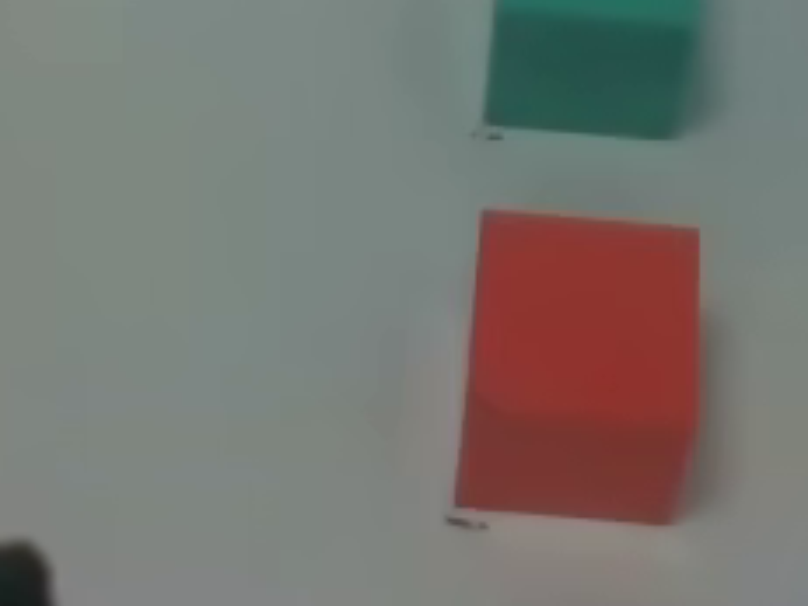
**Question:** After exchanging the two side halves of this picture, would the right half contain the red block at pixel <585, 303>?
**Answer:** No

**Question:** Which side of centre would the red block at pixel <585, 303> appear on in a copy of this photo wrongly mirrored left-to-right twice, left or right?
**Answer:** Right

